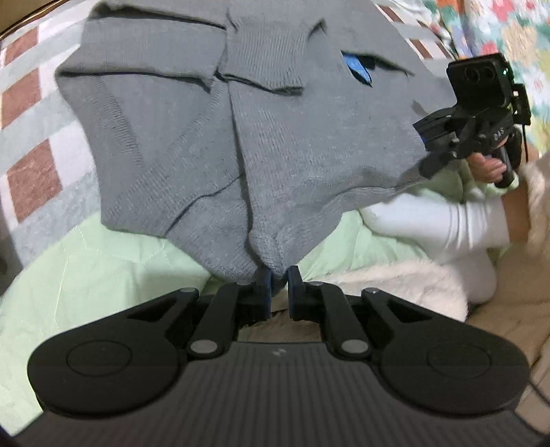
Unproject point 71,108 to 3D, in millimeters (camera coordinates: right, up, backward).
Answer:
(-219, 118, -189)

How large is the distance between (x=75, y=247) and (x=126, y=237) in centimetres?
5.1

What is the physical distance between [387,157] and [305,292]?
19.4cm

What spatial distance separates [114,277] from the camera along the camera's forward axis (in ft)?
0.57

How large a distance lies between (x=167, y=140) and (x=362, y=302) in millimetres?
213

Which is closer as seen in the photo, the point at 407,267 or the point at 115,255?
the point at 115,255

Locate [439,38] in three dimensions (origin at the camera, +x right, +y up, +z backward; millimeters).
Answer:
(565, 627, -592)

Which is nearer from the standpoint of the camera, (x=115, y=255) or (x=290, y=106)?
(x=115, y=255)

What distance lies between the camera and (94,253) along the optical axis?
0.17m

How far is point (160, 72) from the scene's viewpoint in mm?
226

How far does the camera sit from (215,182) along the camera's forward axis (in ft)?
0.72

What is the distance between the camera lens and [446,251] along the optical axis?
300mm

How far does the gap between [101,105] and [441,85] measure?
64.4cm

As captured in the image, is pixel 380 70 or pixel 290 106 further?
pixel 380 70

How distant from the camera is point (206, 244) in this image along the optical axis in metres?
0.20

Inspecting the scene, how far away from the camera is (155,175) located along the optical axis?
0.672ft

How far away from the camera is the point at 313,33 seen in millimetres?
287

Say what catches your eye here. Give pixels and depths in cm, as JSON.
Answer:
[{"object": "grey knitted sweater", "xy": [282, 138], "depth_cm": 22.5}, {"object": "pale green quilt", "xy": [86, 275], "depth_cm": 16.4}]
